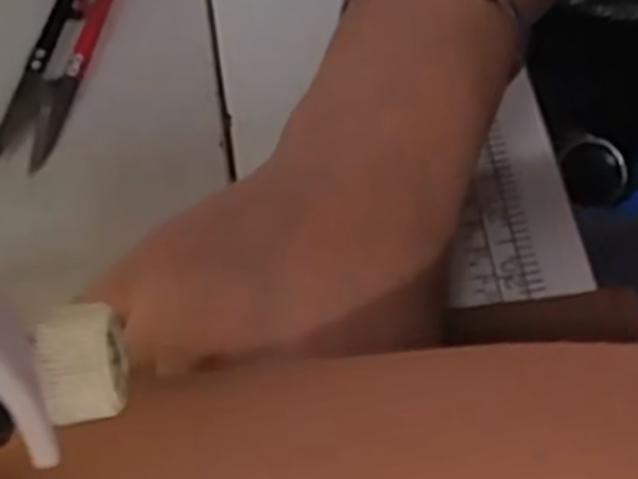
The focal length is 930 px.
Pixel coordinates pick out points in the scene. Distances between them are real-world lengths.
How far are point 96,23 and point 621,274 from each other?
28.2 cm

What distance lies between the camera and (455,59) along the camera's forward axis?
274mm

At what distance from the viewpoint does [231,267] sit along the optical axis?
0.802 ft

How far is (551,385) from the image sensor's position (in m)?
0.215

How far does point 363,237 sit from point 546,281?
0.276 feet

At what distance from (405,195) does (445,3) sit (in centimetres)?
6.3

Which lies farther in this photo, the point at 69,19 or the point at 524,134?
the point at 69,19

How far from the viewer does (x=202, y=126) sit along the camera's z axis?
0.340 metres

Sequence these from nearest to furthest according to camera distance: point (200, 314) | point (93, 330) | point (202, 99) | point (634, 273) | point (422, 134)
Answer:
point (93, 330) < point (200, 314) < point (422, 134) < point (202, 99) < point (634, 273)

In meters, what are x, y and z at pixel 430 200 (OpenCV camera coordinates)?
(0.032, -0.011, 0.260)

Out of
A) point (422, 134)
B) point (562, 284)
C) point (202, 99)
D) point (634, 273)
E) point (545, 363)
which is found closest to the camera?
point (545, 363)

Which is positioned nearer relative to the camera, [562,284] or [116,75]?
[562,284]

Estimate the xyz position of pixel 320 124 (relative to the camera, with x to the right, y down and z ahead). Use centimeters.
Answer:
(0.1, -3.3, 26.8)

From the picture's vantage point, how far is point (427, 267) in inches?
10.04

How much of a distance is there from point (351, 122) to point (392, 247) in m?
0.037

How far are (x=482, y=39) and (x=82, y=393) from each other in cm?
17.5

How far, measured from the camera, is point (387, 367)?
219mm

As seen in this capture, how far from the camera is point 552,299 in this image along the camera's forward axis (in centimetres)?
29.8

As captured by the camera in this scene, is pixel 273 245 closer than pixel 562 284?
Yes

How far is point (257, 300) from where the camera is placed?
23.7 cm

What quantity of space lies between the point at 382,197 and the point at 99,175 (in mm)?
124

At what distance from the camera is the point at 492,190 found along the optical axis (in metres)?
0.317

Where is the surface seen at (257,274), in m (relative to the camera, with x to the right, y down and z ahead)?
(-0.016, 0.009, 0.242)
